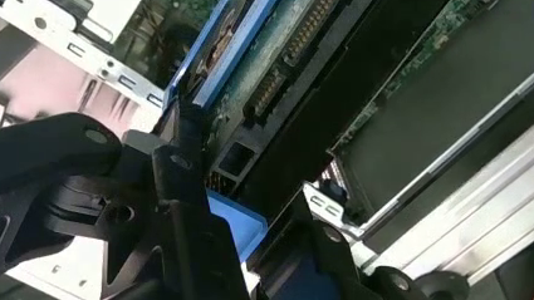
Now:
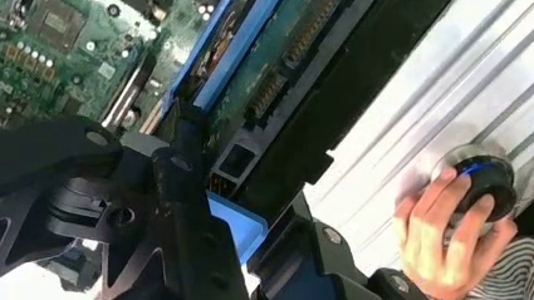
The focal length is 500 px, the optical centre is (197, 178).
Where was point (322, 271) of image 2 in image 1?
on the gripper
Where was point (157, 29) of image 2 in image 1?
out of view
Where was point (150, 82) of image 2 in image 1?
hidden
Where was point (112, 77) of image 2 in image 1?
hidden
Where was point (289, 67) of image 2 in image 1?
moved
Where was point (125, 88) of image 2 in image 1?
hidden
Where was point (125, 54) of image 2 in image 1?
out of view
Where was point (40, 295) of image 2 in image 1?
hidden
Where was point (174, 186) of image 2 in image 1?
on the gripper
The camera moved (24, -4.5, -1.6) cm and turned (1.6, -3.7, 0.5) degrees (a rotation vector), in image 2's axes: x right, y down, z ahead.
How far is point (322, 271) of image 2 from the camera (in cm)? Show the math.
Match in image 1: it moves with the camera, so can't triangulate
Estimated depth ≈ 11.3 cm
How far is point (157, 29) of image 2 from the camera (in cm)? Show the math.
Match in image 1: out of view, so can't triangulate
Estimated depth ≈ 43.3 cm
